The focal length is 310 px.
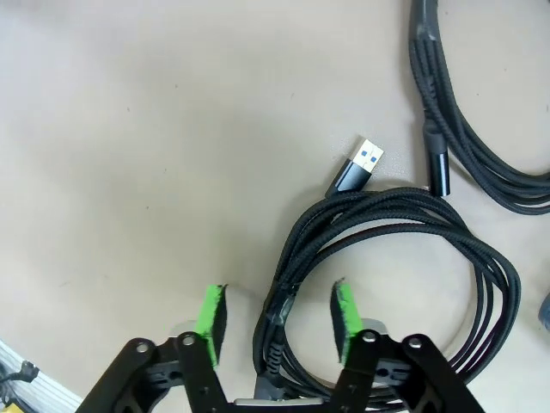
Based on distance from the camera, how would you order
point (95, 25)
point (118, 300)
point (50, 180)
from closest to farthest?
point (95, 25), point (50, 180), point (118, 300)

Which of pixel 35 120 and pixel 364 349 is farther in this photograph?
pixel 35 120

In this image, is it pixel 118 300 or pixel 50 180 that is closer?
pixel 50 180

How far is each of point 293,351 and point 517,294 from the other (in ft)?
0.47

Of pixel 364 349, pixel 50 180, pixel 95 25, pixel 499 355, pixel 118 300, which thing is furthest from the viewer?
pixel 499 355

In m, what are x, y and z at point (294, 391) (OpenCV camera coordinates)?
(0.012, 0.117, 0.181)

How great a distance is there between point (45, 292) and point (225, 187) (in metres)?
0.16

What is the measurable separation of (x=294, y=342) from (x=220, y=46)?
6.59 inches

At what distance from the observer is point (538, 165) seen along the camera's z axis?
141mm

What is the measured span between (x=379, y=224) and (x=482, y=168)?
0.206 ft

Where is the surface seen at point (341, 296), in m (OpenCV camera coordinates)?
(0.029, 0.037, 0.132)

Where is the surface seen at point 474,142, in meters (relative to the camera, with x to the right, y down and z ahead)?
(0.099, -0.035, 0.130)

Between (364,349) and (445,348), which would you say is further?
(445,348)

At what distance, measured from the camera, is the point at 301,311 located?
0.562 feet

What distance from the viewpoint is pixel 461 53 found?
0.12 meters

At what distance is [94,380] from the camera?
201mm

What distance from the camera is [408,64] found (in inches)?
5.01

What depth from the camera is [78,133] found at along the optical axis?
137 millimetres

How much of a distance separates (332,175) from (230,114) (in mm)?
56

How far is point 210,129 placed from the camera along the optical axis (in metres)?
0.14

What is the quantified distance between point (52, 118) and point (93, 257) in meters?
0.08

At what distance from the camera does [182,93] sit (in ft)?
0.43

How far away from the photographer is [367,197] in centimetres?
13.7
